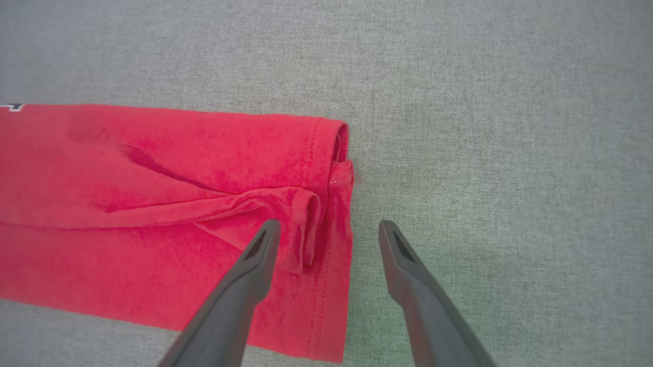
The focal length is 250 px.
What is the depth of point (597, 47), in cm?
15.6
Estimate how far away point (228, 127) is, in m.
0.145
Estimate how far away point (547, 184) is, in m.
0.137
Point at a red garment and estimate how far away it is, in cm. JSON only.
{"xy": [144, 189], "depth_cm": 14.4}
